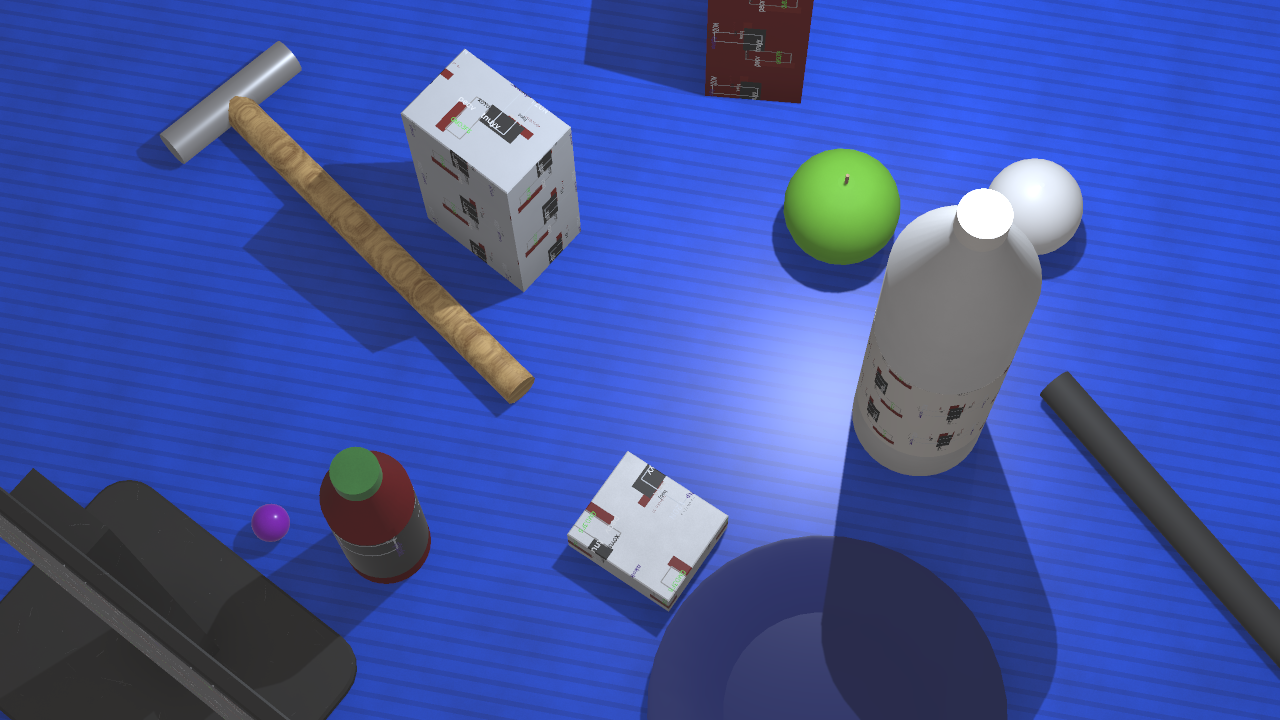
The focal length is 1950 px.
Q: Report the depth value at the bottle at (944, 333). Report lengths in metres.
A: 1.10m
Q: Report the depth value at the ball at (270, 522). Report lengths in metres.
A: 1.28m
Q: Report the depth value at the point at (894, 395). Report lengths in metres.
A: 1.20m
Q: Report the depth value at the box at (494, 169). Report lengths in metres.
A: 1.23m
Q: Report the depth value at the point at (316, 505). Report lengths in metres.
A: 1.31m
